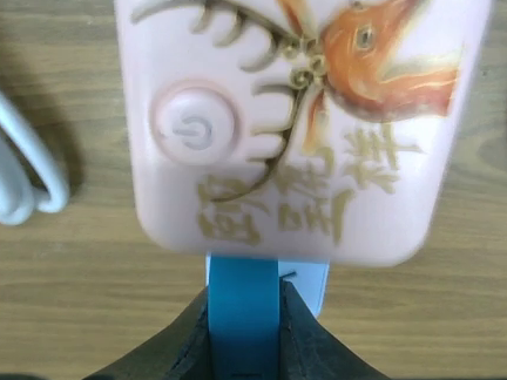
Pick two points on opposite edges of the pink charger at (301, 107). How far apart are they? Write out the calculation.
Actual span ~ 5.2 cm
Edges: (127, 107), (462, 107)
Span in the image = 462 - 127 = 335 px
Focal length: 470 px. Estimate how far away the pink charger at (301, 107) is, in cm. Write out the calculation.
Distance = focal length * actual span / span in the image = 470 * 5.2 / 335 = 7.3 cm
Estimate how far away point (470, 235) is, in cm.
18.4
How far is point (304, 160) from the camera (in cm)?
7.6
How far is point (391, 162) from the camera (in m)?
0.075
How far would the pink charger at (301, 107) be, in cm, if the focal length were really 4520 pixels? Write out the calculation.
Distance = focal length * actual span / span in the image = 4520 * 5.2 / 335 = 70.2 cm
